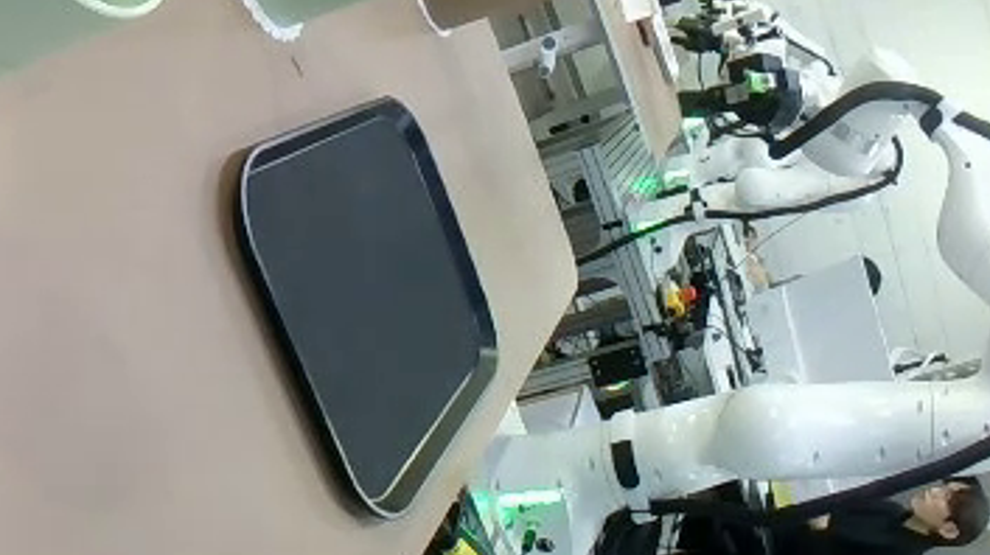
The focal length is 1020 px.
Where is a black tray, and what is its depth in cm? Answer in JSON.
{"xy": [351, 242], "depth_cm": 76.5}
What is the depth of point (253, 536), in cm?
55.0
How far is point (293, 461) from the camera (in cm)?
60.7
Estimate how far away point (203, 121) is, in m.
0.61
